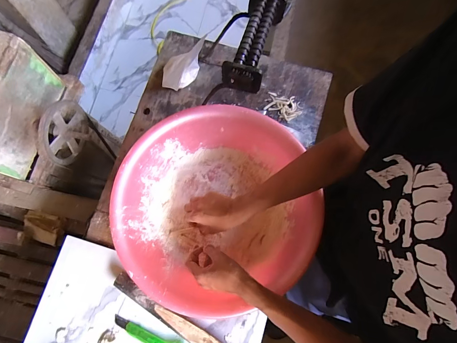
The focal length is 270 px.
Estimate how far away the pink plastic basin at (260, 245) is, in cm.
58.2
